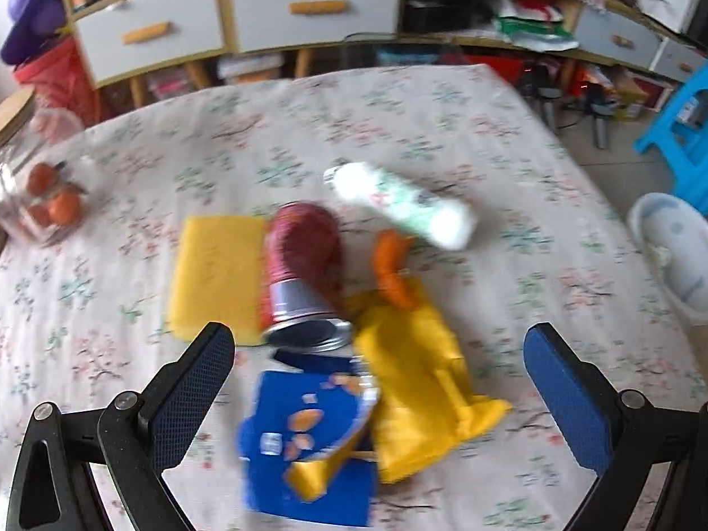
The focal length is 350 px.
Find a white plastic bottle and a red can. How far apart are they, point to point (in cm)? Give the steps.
White plastic bottle: pixel (443, 221), depth: about 23.6 cm
Red can: pixel (302, 303), depth: about 17.2 cm
Difference in the image plane: about 9.3 cm
Depth difference = 23.6 - 17.2 = 6.4 cm
Distance = sqrt(difference in the image plane^2 + depth difference^2) = sqrt(9.3^2 + 6.4^2) = 11.3 cm
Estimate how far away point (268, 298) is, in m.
0.18
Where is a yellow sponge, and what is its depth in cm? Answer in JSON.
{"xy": [217, 279], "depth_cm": 19.3}
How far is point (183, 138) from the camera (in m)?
0.30
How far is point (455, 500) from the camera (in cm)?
15.3
